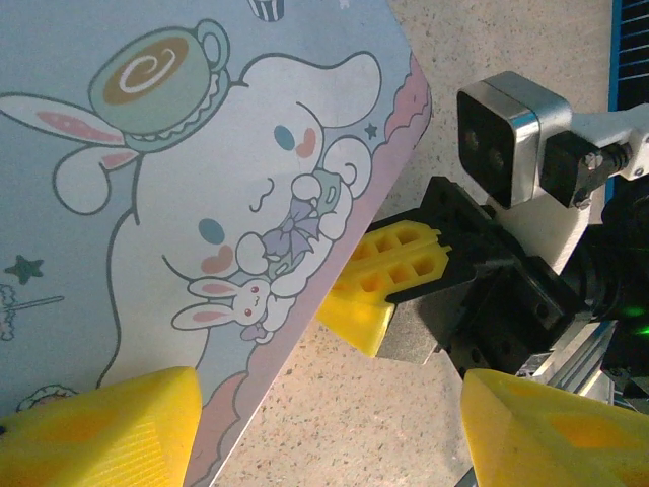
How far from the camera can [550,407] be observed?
0.070 meters

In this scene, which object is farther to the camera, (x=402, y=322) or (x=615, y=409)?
(x=402, y=322)

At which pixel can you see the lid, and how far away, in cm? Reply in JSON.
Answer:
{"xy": [152, 203], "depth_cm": 8.9}

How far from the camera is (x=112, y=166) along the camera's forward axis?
0.083 meters

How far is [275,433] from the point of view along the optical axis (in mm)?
217

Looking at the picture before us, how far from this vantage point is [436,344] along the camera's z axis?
0.187 metres

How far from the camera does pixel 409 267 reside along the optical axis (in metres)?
0.171

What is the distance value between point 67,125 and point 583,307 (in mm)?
179

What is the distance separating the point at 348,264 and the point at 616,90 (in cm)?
58.3

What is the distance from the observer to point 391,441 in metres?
0.287

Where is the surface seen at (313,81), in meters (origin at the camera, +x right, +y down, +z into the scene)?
(-0.003, -0.047, 0.115)

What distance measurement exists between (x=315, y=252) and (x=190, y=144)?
0.162 ft

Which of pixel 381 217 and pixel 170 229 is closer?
pixel 170 229

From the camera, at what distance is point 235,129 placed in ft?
0.332

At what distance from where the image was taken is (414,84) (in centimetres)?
14.4

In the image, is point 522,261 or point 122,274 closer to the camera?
point 122,274

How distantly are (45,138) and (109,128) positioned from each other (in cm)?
1.2

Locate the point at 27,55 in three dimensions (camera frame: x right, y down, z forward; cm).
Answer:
(-5.5, -3.5, 7.3)
